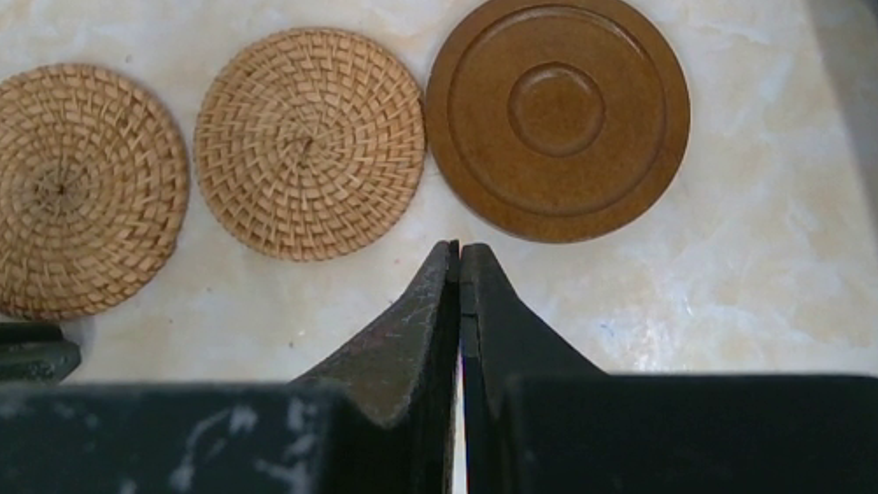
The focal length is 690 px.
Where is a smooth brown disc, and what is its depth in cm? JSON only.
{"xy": [556, 95], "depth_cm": 28.8}
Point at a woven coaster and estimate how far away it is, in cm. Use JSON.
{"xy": [56, 186], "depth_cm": 28.2}
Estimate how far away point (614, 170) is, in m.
0.281
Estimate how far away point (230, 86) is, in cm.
28.8
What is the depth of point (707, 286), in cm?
28.5
